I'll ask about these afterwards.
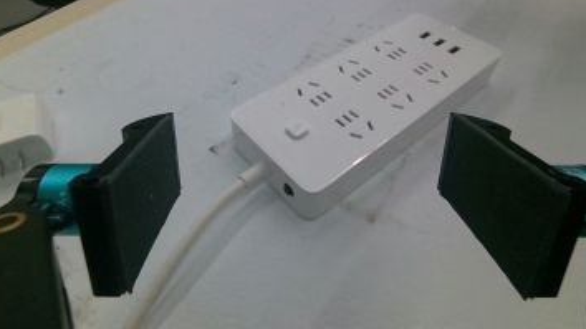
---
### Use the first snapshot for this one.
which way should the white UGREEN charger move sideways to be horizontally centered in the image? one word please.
right

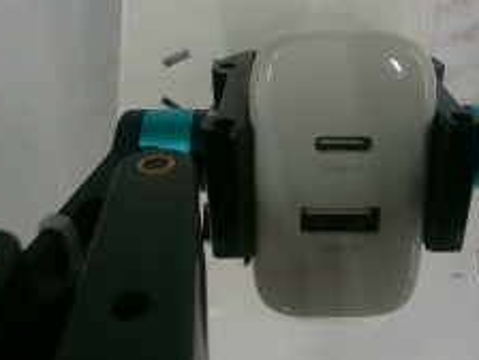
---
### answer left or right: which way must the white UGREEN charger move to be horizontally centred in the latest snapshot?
left

